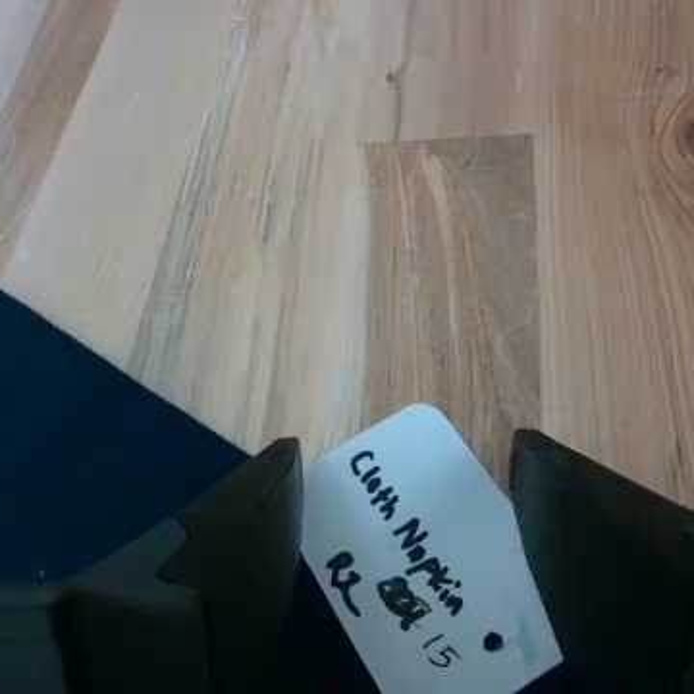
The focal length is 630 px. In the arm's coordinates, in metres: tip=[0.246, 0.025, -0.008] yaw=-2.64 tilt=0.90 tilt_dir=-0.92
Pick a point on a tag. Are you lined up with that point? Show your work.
Tag: pixel (421, 548)
Spot straight below the gripper: (405, 467)
Offset right in the image ≈ 0.002 m
Offset up in the image ≈ -0.015 m
Image right, in the arm's axes = (cos(yaw), sin(yaw)) = (cos(-2.64), sin(-2.64)) = (-0.877, -0.481)
Image up, in the arm's axes = (-sin(yaw), cos(yaw)) = (0.481, -0.877)
Move = offset right × image right + offset up × image up = 0.002 × (-0.877, -0.481) + (-0.015) × (0.481, -0.877) = (-0.009, 0.012) m
Goal = tip + move = (0.246, 0.025) + (-0.009, 0.012) = (0.237, 0.037) m
Length of the move = √((-0.009)² + 0.012²) = 0.015 m
Lined up (within 0.02 m)? 0.015 < 0.02, so yes
